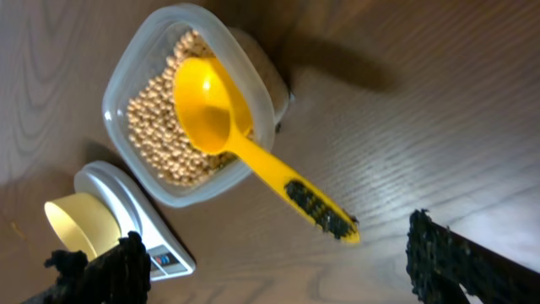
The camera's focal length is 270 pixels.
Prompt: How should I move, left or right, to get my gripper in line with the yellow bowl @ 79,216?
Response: left

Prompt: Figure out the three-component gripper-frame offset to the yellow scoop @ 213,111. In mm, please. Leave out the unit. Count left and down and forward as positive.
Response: 41, -13, 125

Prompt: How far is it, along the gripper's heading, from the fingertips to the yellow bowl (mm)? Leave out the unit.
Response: 221

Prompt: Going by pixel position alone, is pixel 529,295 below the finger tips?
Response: yes

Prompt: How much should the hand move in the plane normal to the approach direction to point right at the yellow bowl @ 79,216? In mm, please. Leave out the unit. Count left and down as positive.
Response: 254, 161

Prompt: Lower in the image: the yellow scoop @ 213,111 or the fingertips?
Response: the fingertips

